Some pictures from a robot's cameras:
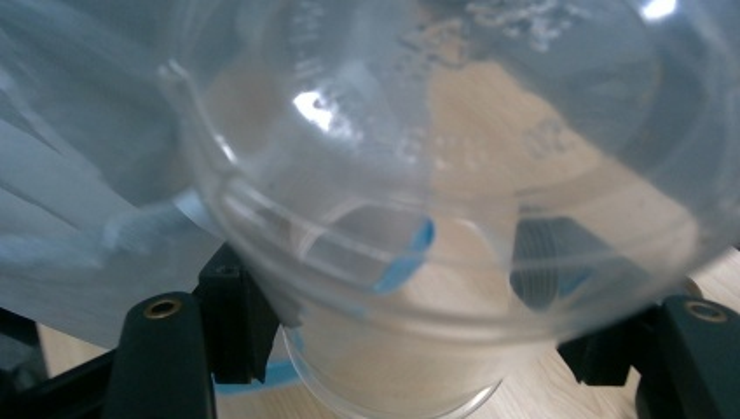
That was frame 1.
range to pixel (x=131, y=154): 12 in
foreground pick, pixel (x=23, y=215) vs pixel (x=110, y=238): Pixel (x=110, y=238)
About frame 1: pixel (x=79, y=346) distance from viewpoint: 14 in
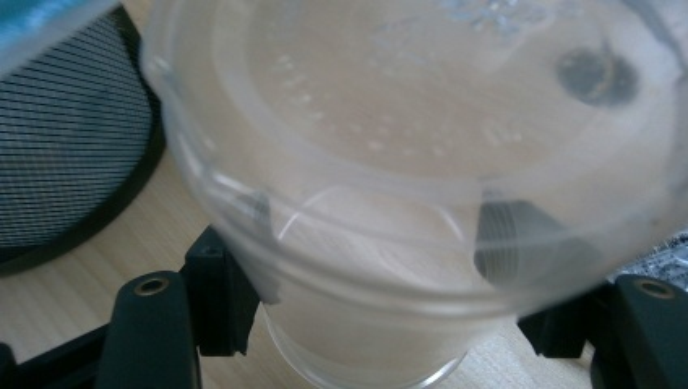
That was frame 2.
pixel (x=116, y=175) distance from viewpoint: 8 in
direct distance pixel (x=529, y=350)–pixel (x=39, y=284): 10 in
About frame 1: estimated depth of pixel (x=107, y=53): 10 in
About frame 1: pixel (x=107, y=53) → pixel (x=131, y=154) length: 3 in
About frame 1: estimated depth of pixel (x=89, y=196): 9 in
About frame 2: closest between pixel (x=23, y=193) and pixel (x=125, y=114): Pixel (x=23, y=193)
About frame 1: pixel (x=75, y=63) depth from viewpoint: 9 in
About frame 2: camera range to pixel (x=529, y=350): 6 in
